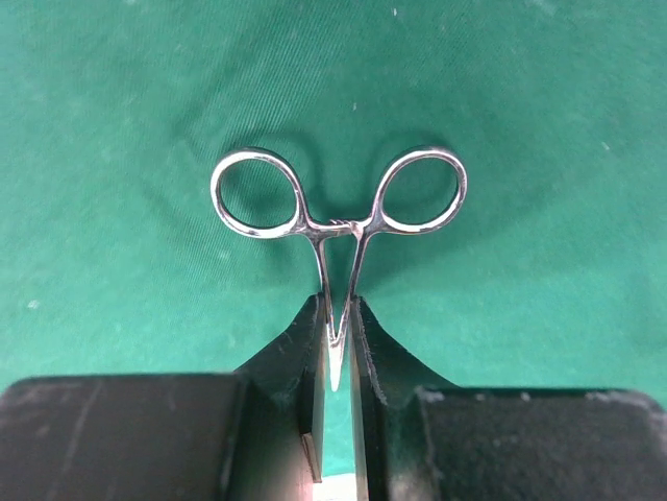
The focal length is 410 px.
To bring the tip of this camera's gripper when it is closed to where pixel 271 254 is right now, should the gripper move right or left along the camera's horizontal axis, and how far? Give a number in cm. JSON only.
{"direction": "left", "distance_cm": 2.2}

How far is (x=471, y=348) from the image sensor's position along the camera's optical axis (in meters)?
0.183

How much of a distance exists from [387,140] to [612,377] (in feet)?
0.608

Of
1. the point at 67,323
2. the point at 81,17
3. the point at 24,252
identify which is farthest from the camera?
the point at 67,323

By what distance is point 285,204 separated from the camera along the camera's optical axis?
11.8 cm

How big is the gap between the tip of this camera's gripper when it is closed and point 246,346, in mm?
56

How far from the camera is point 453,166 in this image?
0.344 ft

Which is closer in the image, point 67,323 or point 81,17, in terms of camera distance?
point 81,17

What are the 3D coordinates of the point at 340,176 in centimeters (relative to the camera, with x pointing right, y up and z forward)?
(0.0, 2.2, 11.2)

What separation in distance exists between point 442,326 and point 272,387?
0.111 m

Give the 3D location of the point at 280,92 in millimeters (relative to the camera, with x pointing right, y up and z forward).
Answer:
(-14, 38, 94)

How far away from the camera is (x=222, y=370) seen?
0.656 ft

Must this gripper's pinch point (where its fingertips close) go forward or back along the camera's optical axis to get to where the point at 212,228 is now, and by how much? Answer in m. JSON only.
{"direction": "back", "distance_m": 0.023}

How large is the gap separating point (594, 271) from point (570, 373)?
0.271ft

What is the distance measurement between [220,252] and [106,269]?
0.142ft

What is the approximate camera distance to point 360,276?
14.5 cm

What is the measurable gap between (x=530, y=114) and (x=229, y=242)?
93 millimetres

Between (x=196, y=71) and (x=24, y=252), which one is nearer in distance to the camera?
(x=196, y=71)

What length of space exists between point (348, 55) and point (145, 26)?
4.2 centimetres

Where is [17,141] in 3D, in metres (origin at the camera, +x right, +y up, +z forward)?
(-0.083, 0.029, 0.103)

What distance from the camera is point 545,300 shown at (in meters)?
0.155

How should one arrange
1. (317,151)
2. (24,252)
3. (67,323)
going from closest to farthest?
(317,151) → (24,252) → (67,323)

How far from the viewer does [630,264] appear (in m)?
0.139

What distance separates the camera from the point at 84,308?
0.524 ft

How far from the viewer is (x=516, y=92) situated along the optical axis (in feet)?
0.307

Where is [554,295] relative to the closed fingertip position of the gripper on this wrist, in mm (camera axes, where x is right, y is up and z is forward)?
(82, 3, 4)

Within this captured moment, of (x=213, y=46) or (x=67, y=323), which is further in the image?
(x=67, y=323)
